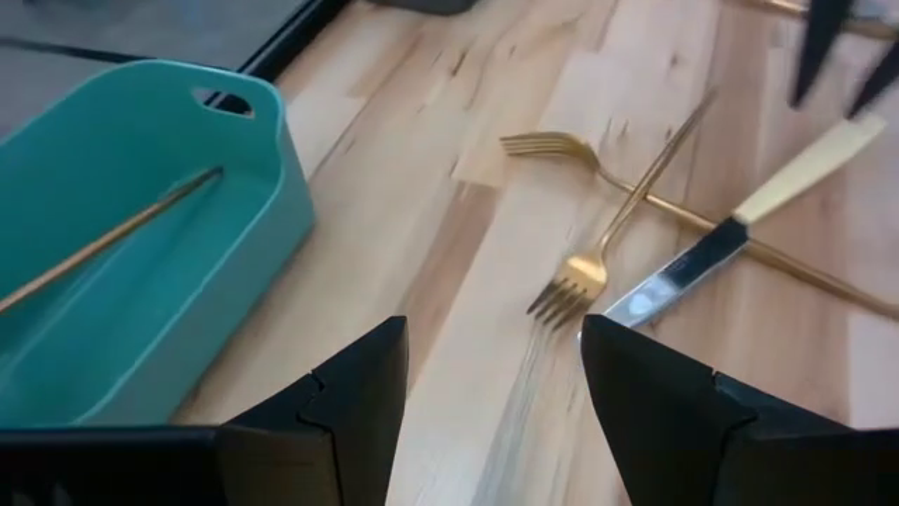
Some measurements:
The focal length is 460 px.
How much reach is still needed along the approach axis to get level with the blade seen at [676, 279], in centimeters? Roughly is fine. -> 10 centimeters.
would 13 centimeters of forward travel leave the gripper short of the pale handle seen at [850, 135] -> yes
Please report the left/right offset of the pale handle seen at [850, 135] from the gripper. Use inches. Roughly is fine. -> My estimate is 8 inches right.
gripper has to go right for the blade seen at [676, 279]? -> yes
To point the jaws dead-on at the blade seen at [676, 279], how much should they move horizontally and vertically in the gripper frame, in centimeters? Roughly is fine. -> It's 9 centimeters right and 3 centimeters down.
